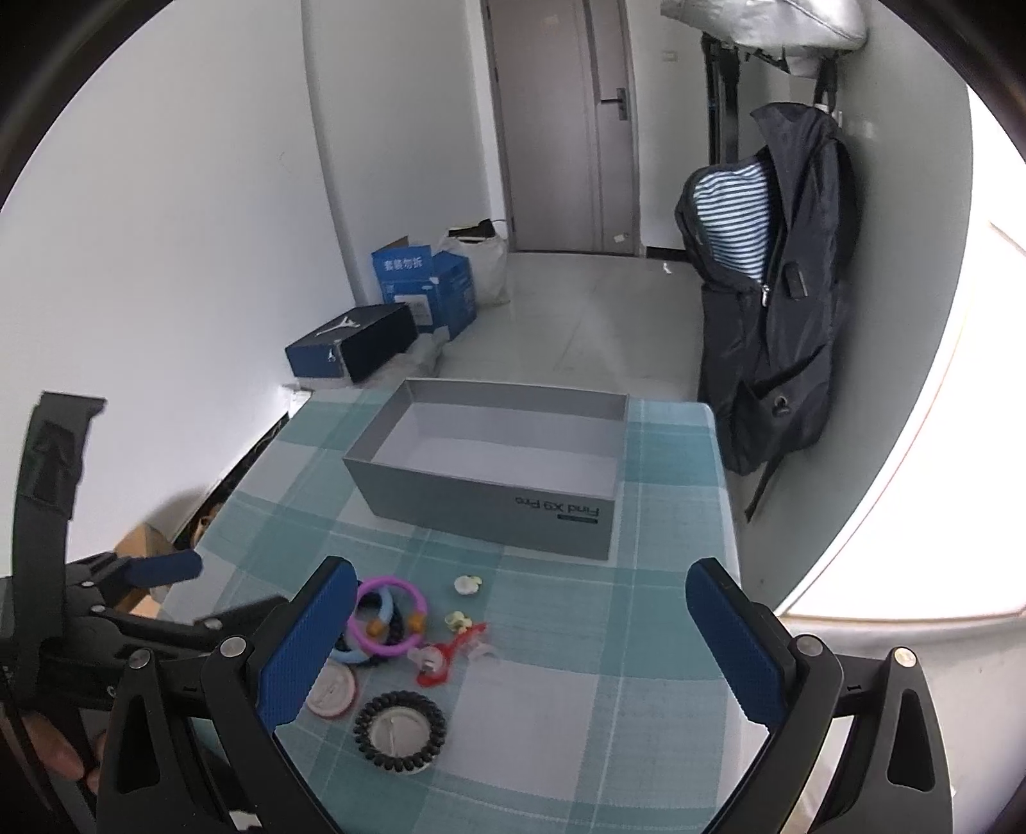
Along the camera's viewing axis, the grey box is 0.32 metres out.
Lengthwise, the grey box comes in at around 0.20 metres.
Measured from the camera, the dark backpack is 0.33 metres away.
